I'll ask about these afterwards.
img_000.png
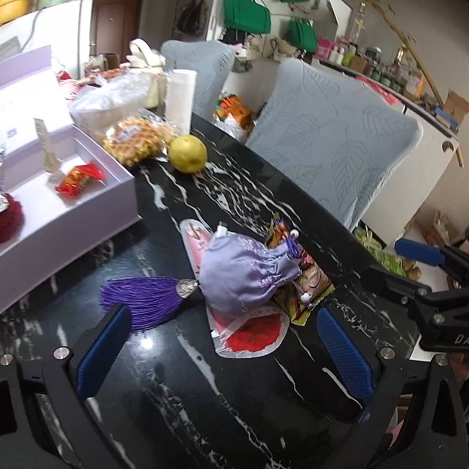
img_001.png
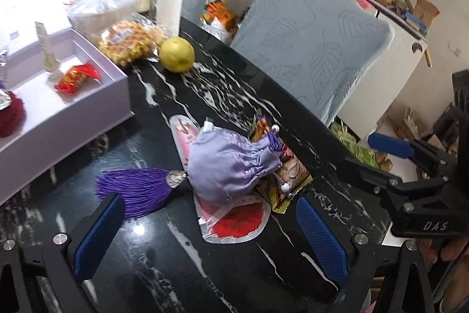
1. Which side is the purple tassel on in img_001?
left
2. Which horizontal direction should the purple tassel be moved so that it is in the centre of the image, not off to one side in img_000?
right
